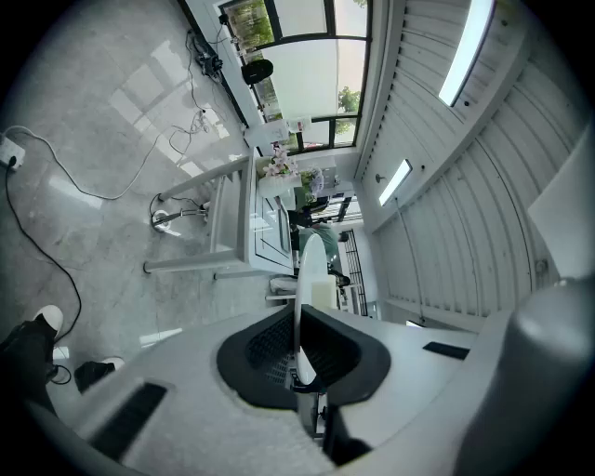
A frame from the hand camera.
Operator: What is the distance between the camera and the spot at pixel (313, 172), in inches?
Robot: 22.5
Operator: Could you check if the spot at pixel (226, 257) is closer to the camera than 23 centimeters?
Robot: No
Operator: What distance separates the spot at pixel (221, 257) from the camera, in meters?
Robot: 0.499
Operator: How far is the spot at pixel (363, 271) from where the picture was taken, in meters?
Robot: 7.957
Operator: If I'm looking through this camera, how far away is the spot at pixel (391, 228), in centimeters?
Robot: 306.4
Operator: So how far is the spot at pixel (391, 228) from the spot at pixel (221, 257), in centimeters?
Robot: 366.0
